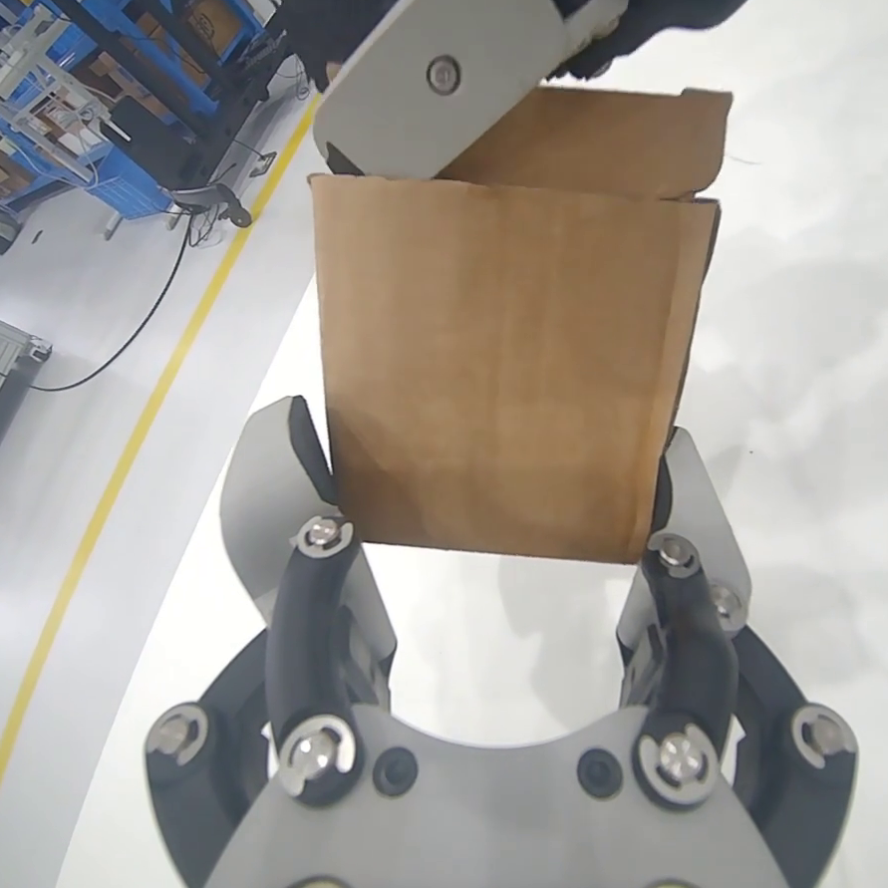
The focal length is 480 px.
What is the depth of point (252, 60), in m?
2.04
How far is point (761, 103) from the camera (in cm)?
26.7
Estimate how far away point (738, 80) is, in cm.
28.0
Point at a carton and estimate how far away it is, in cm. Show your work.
Position in the image: (507, 370)
Edges: (319, 299), (692, 329)
Span in the image = √((692 − 319)² + (329 − 299)²) = 374 px
Physical span ≈ 8.0 cm
Distance = focal length × physical span / span in the image = 480 × 8.0 / 374 = 10.3 cm
